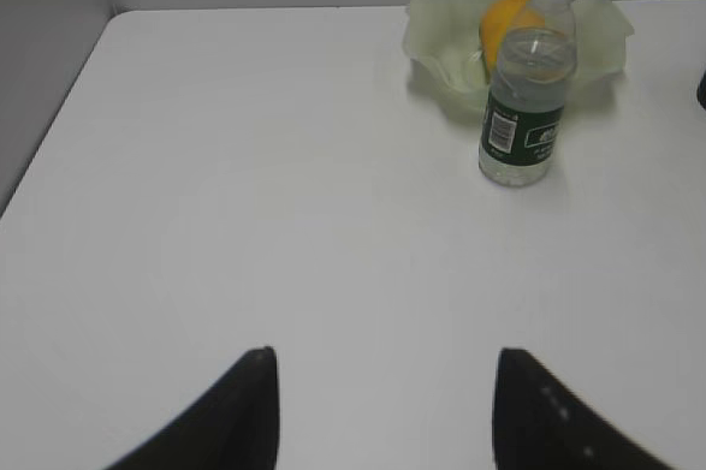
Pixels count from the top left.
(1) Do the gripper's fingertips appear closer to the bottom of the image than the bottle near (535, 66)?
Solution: yes
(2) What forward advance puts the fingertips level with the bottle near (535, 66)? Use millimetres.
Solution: 323 millimetres
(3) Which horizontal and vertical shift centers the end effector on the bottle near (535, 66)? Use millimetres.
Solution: right: 108 millimetres, up: 36 millimetres
